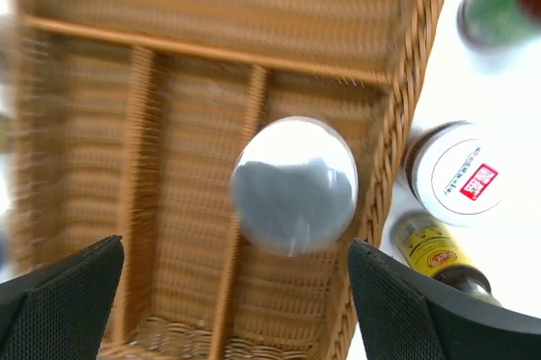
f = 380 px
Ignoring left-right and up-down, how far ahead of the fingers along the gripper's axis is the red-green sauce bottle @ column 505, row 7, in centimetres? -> 14.1 centimetres
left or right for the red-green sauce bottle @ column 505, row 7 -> Right
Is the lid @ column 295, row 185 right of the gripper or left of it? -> Right
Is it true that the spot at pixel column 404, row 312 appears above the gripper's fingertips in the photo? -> No
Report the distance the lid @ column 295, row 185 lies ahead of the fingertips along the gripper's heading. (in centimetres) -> 3.3 centimetres
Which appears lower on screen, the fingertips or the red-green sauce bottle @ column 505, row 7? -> The fingertips
